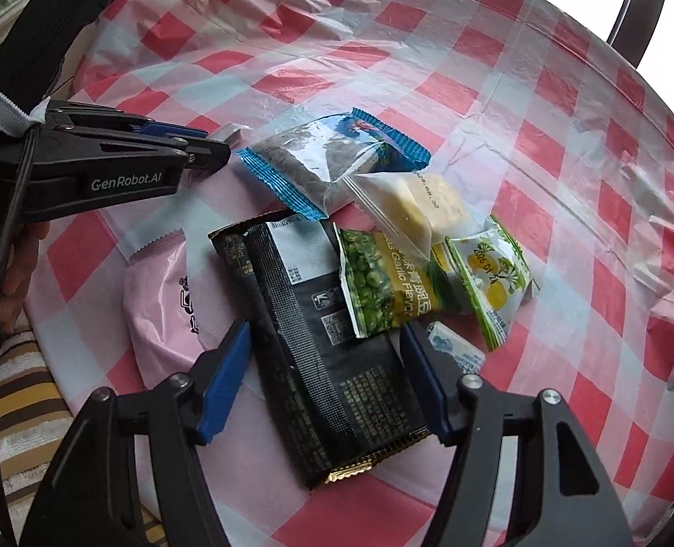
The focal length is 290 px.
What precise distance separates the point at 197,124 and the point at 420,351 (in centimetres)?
21.6

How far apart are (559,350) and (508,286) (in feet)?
0.243

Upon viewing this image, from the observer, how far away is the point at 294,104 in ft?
0.662

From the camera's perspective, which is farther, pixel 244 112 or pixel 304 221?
pixel 244 112

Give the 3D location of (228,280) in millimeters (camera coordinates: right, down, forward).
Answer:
(-54, 4, 138)

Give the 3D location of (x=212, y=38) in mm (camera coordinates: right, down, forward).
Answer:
(-154, -291, 245)

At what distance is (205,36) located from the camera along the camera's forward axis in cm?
24.0

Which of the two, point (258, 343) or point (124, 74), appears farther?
point (124, 74)

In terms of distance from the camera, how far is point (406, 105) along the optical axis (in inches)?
8.60

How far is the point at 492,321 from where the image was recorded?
0.395ft

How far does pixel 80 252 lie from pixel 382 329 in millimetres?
188

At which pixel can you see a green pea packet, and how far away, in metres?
[383, 282], 0.122 metres

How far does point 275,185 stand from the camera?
0.144 meters

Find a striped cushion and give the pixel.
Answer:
(10,408)

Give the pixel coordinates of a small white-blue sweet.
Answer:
(456, 351)

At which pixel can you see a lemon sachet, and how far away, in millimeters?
[495,276], 126 millimeters

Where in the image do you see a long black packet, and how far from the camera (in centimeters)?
(322,380), 10.7 centimeters

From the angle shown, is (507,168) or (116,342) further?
(507,168)

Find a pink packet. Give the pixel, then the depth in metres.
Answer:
(158,305), 0.108 metres

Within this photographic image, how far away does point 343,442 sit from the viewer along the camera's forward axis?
0.098 m

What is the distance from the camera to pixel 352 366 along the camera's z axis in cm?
11.1

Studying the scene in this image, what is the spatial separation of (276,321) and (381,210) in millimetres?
69

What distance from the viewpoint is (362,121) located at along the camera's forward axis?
16.9 cm
